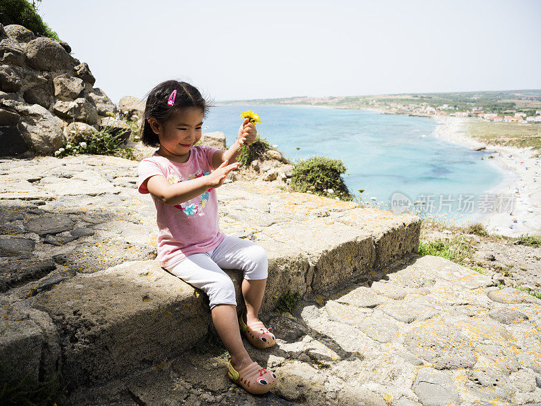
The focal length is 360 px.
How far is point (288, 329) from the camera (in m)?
2.275
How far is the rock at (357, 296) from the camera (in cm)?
280.3
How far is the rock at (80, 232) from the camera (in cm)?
257.0
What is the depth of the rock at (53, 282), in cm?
179.4
